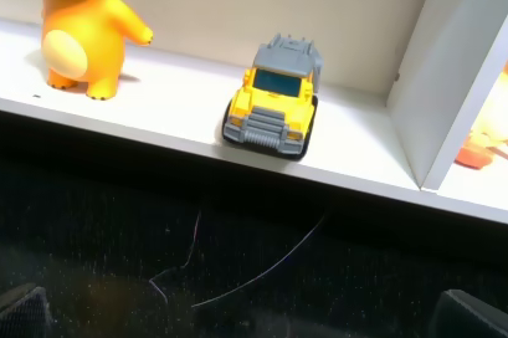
I'm about to grab the toy truck at (267,123). How wide is it? No need to be exact. Say it as you would aloud.
Five centimetres
How far is the plush duck at (502,127) from where the picture was taken? No need to be exact. Say it as you would aloud.
Thirty-three centimetres
Report the point-to-point distance between the plush duck at (502,127) and the orange toy at (88,16). No need to be exact. Say it as you would aloud.
Thirty-four centimetres
From where this photo was taken, how far away is the orange toy at (88,16)? No need to be exact. Say it as you would aloud.
Thirty centimetres
